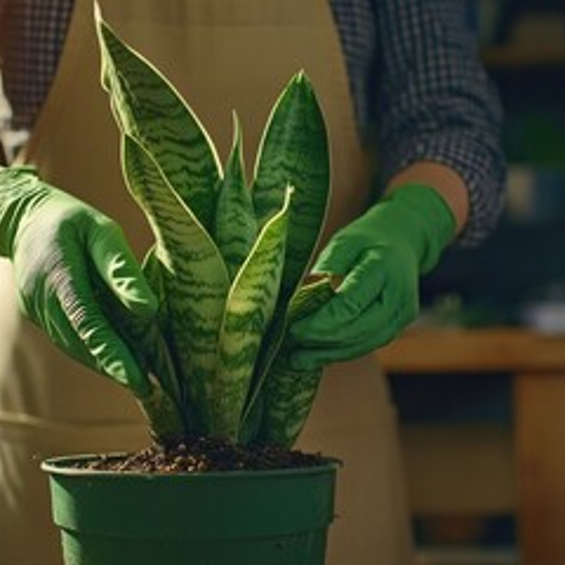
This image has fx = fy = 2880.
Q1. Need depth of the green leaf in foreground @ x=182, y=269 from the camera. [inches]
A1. The estimated depth of the green leaf in foreground @ x=182, y=269 from the camera is 79 in.

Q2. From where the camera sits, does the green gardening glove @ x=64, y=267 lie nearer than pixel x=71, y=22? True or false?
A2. True

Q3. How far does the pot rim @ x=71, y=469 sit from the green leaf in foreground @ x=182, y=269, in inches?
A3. Measured in 3D, the distance from the green leaf in foreground @ x=182, y=269 to the pot rim @ x=71, y=469 is 7 in.

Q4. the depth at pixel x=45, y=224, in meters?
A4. The camera sees pixel x=45, y=224 at a depth of 2.14 m.

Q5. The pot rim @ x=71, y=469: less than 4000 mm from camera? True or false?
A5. True

